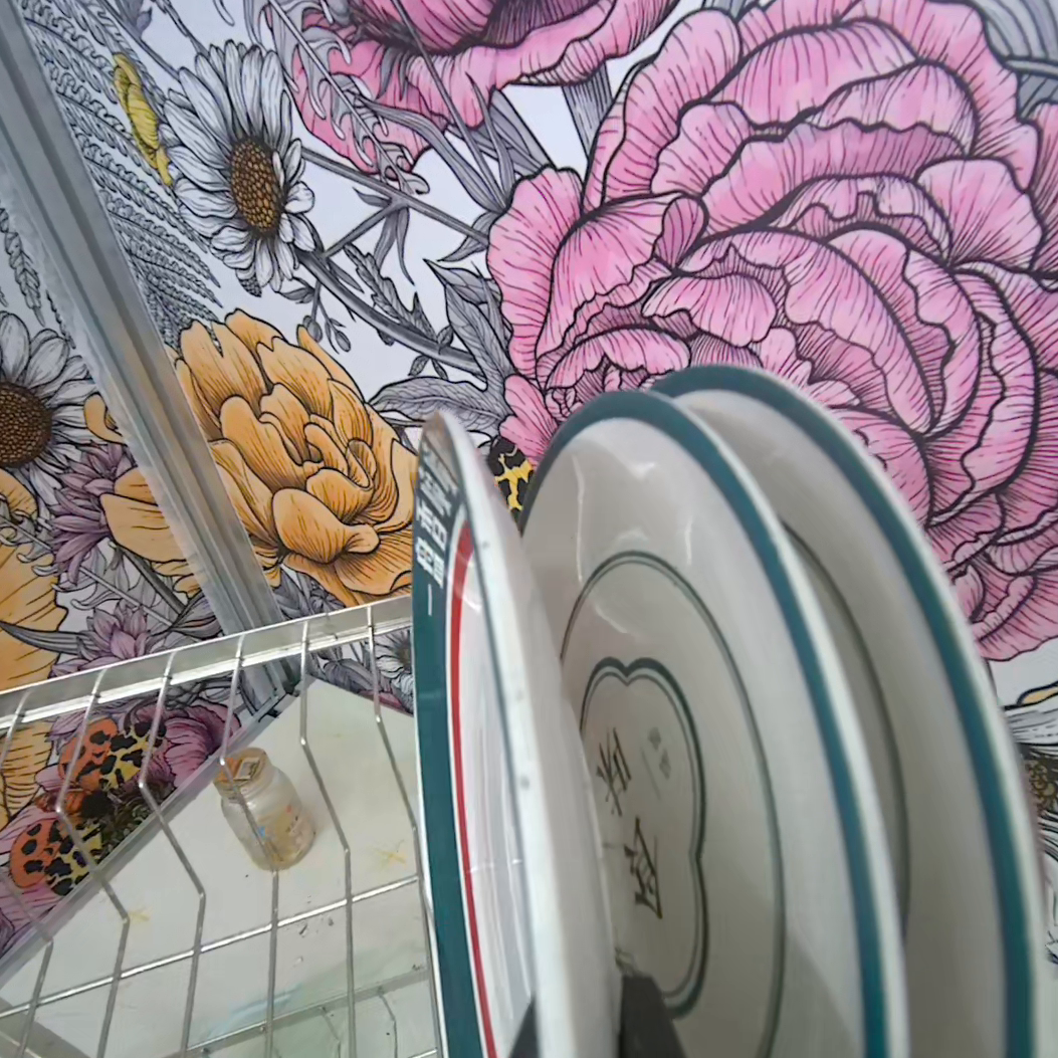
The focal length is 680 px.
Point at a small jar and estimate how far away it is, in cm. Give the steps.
Location: (265, 814)
Edges: (230, 754), (297, 861)
Size in the image = √((297 − 230)² + (861 − 754)²) = 126 px
Real size ≈ 9.8 cm
Distance = focal length × real size ÷ size in the image = 680 × 9.8 ÷ 126 = 52.9 cm
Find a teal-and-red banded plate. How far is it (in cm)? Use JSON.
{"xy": [473, 775], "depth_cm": 17.9}
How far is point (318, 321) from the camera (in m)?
0.435
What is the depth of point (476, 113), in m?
0.322
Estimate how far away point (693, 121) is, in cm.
28.6
